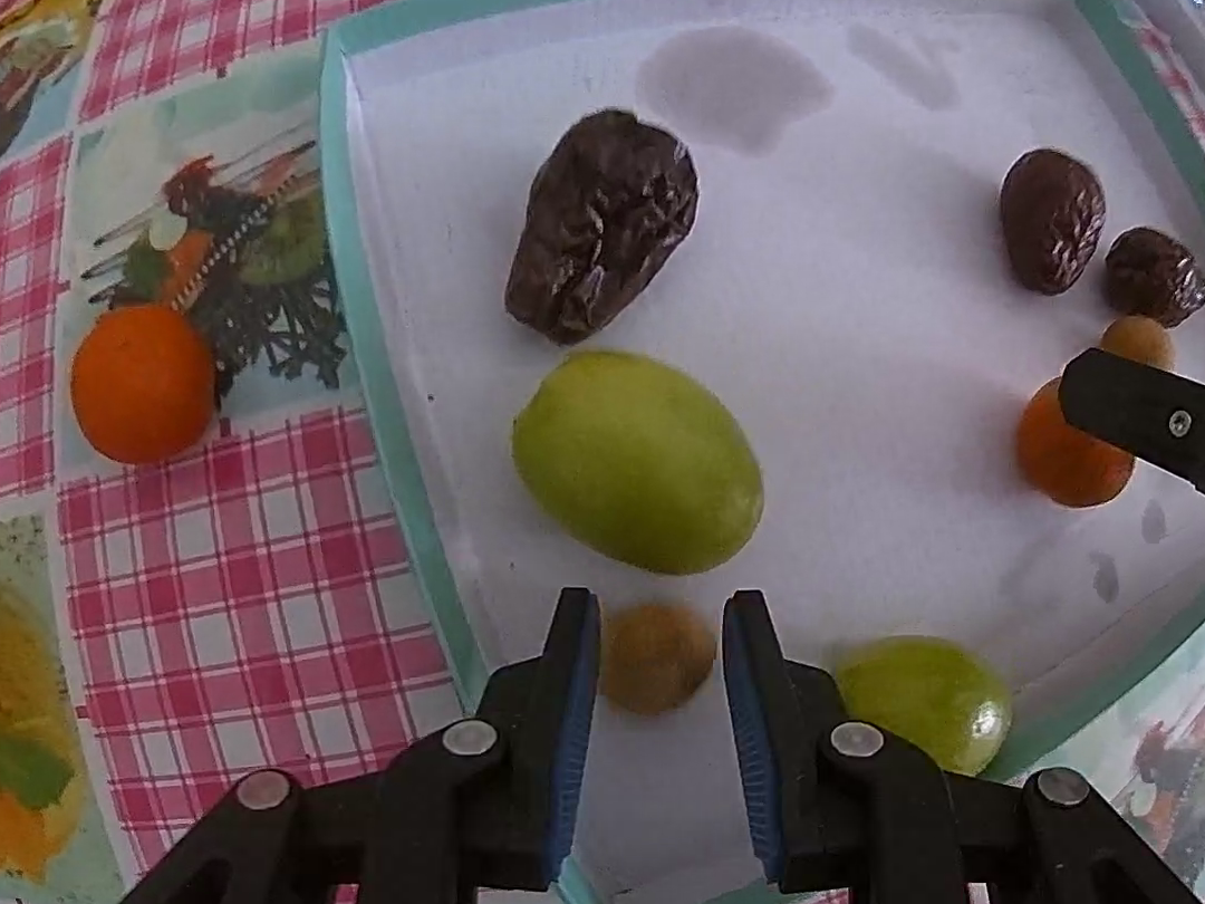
> What gripper opening do I need for the dark wrinkled fruit seen at (614,198)?
(A) 73 millimeters
(B) 35 millimeters
(B)
> Can you tell how far the white tray is from the camera?
(A) 130 millimeters
(B) 298 millimeters
(C) 452 millimeters
(D) 197 millimeters
(D)
> What depth does the camera see the dark wrinkled fruit seen at (614,198) at?
(A) 422 millimeters
(B) 294 millimeters
(C) 143 millimeters
(D) 205 millimeters
(C)
> Report the depth value at the small brown round fruit seen at (656,656).
(A) 67 millimeters
(B) 140 millimeters
(B)
